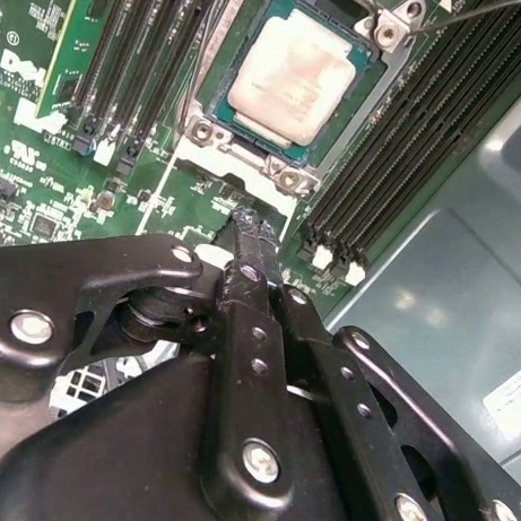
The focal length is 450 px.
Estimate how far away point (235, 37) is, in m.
0.182
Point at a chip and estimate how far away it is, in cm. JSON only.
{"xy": [297, 72], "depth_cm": 18.3}
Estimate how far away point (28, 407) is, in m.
0.068
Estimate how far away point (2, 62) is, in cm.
19.1
